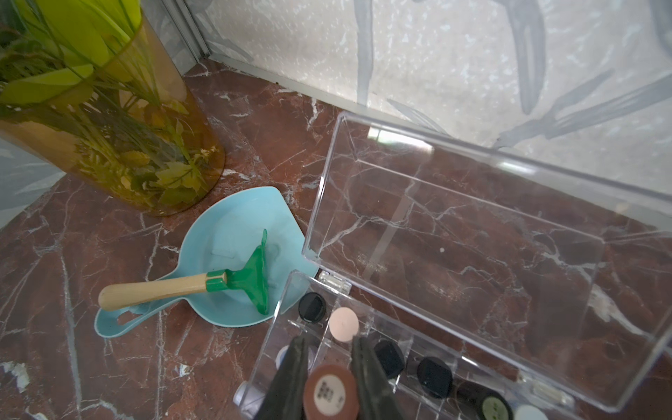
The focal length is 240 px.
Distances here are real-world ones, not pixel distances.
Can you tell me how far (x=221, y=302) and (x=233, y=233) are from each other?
0.08 meters

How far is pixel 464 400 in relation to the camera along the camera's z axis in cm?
14.6

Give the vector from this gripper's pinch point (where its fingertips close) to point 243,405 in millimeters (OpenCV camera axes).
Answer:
(-72, 102, 104)

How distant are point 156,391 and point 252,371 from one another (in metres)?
0.10

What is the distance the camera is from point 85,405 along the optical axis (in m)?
0.23

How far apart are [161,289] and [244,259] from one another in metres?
0.08

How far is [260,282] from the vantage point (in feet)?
0.81

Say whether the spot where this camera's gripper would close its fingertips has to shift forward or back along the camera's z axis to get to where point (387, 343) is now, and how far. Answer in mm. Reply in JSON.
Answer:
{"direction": "forward", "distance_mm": 58}

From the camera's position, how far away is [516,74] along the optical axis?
0.25 m

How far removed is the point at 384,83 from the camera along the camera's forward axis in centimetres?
34.0

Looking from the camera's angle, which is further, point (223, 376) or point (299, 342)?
point (223, 376)

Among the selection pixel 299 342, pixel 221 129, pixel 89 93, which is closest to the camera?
pixel 299 342

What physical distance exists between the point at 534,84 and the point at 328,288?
0.940 feet

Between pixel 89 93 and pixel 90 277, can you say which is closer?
pixel 89 93

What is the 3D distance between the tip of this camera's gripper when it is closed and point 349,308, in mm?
59

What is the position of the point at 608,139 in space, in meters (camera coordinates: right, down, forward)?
(0.288, -0.069, 0.242)

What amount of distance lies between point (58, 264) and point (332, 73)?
0.45 metres

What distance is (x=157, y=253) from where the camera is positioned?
0.29m

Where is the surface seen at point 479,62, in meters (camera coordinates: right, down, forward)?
(0.165, -0.151, 0.257)

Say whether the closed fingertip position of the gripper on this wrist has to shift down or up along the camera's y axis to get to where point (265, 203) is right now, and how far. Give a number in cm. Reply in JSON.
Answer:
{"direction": "up", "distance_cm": 6.0}

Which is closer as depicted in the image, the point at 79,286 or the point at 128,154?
the point at 128,154

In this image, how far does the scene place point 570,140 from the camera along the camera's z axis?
0.26 metres

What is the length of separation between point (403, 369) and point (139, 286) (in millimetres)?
237

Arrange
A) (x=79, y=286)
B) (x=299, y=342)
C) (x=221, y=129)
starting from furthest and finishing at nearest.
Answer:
(x=221, y=129), (x=79, y=286), (x=299, y=342)

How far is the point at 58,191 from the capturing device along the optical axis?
366 mm

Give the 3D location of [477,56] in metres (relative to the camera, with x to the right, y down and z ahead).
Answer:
(0.162, -0.156, 0.254)

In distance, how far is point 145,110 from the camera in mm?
229
